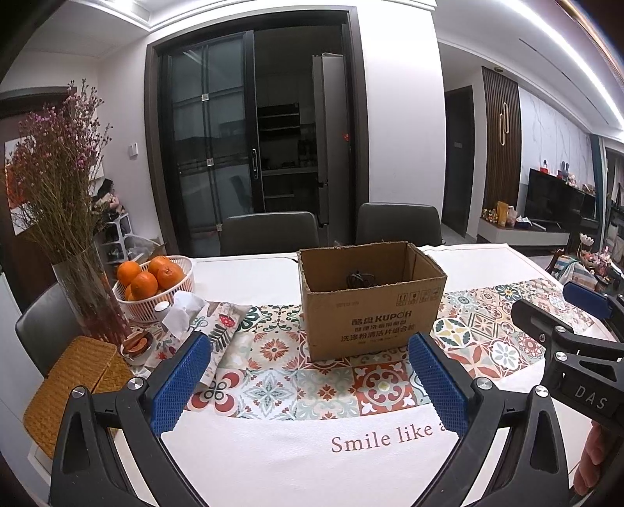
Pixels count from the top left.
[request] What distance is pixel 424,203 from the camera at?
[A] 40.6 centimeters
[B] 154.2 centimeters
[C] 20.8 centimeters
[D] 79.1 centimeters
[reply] B
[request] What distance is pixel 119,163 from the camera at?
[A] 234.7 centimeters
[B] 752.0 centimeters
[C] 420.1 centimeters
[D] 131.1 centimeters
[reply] D
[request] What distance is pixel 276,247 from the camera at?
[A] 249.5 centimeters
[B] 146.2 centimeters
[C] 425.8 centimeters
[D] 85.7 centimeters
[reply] D
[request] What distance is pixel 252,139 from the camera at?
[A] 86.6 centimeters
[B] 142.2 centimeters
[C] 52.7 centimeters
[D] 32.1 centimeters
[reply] B
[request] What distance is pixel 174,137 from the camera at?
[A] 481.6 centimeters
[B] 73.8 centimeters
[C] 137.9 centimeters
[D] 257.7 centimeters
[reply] C
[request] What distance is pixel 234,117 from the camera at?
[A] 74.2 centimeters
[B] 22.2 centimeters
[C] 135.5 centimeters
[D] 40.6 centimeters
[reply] C
